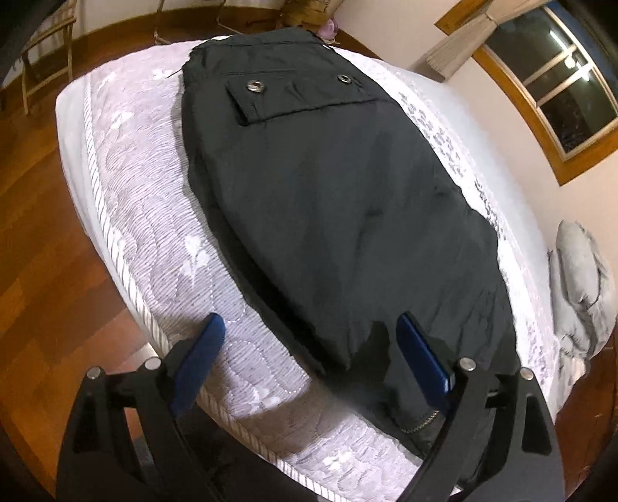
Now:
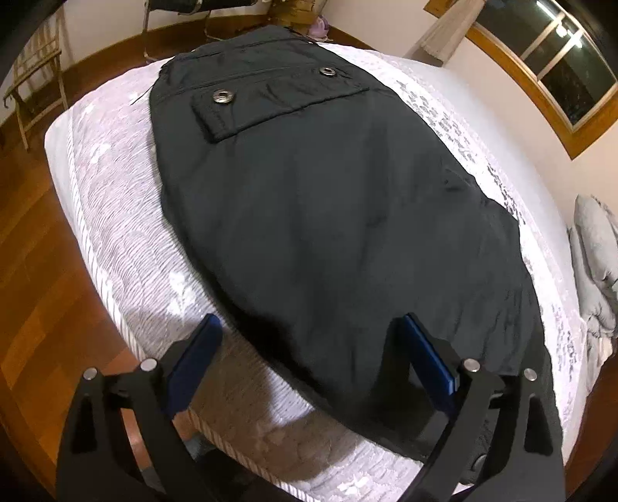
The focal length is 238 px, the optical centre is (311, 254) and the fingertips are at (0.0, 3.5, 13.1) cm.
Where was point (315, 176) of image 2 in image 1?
[325, 169]
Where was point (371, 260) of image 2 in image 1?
[367, 246]
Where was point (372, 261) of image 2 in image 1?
[368, 247]
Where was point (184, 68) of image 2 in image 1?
[219, 54]
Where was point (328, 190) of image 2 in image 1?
[336, 182]
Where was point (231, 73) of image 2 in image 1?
[262, 67]
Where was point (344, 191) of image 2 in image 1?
[349, 185]
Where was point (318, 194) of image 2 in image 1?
[326, 185]
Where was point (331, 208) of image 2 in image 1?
[337, 198]
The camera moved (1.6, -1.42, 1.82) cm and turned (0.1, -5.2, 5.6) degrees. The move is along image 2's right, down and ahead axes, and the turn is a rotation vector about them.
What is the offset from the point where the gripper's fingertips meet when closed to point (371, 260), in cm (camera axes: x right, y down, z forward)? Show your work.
Same point in image 1: (367, 246)
Lens distortion: small
Corrected for the turn = (367, 246) rotated by (-0.1, 5.2, -5.6) degrees = (389, 240)
Parallax in y = 240 - 260 = -20 px
Pixels from centre = 240 - 254 = -14 px
Depth = (focal length * move down - pixels from centre * move ahead) / parallax = (238 * (-1.42) - (-14) * 1.82) / (-20) = (-337.96 - (-25.48)) / (-20) = -312.48 / (-20) = 15.6 cm
Right of the camera = (x - centre x) * depth / focal length = (371 - 311) * 15.6 / 238 = 3.9 cm
Down from the camera = (y - centre y) * depth / focal length = (260 - 254) * 15.6 / 238 = 0.4 cm
From the fingertips = (right, down, depth) - fingertips = (3.9, 0.4, 15.6) - (0.0, 3.5, 13.1) = (3.9, -3.1, 2.5) cm
Would the fingertips close on that exact spot? no
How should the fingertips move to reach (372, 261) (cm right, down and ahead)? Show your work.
Same point in image 1: (368, 247)
Lens distortion: small
Corrected for the turn = (368, 247) rotated by (-0.1, 5.2, -5.6) degrees = (390, 240)
Parallax in y = 240 - 261 = -21 px
Pixels from centre = 240 - 254 = -14 px
Depth = (focal length * move down - pixels from centre * move ahead) / parallax = (238 * (-1.42) - (-14) * 1.82) / (-21) = (-337.96 - (-25.48)) / (-21) = -312.48 / (-21) = 14.9 cm
Right of the camera = (x - centre x) * depth / focal length = (372 - 311) * 14.9 / 238 = 3.8 cm
Down from the camera = (y - centre y) * depth / focal length = (261 - 254) * 14.9 / 238 = 0.4 cm
From the fingertips = (right, down, depth) - fingertips = (3.8, 0.4, 14.9) - (0.0, 3.5, 13.1) = (3.8, -3.1, 1.8) cm
Would the fingertips close on that exact spot? no
